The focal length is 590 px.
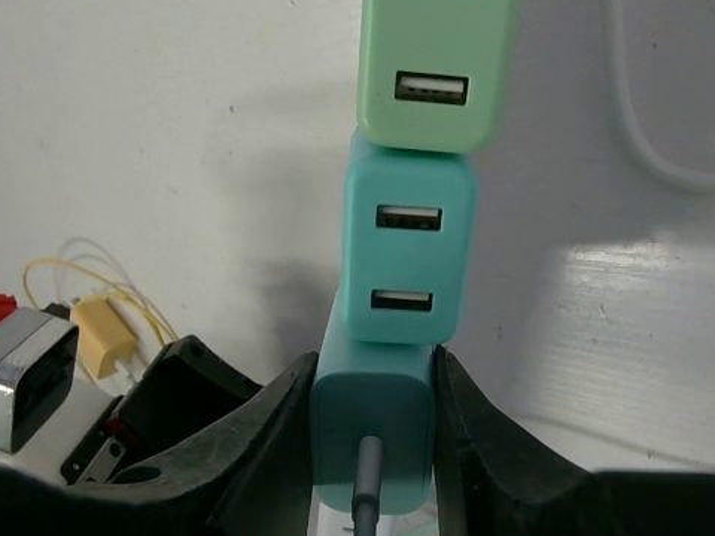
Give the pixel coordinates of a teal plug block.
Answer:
(373, 414)

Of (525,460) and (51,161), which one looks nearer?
(525,460)

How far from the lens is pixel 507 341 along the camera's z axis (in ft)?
0.785

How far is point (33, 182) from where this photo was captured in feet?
1.502

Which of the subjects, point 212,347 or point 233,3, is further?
point 212,347

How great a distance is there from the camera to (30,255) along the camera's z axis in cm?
50.2

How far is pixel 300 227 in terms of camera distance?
0.295 metres

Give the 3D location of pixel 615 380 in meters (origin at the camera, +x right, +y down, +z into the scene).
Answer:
(0.098, 0.043, 0.214)

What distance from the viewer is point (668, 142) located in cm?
18.0

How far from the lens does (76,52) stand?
36.7 centimetres

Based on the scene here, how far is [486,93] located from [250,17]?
209mm

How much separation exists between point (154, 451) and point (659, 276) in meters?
0.223

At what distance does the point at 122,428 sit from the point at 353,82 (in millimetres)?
182

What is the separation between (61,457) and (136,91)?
204 millimetres

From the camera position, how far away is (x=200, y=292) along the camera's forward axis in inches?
14.44

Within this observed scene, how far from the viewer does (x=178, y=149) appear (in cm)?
33.6

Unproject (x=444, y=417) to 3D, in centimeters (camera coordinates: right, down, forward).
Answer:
(1.5, 2.6, 9.9)

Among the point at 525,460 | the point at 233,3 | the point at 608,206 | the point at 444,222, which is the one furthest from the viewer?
the point at 233,3

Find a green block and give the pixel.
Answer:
(441, 42)
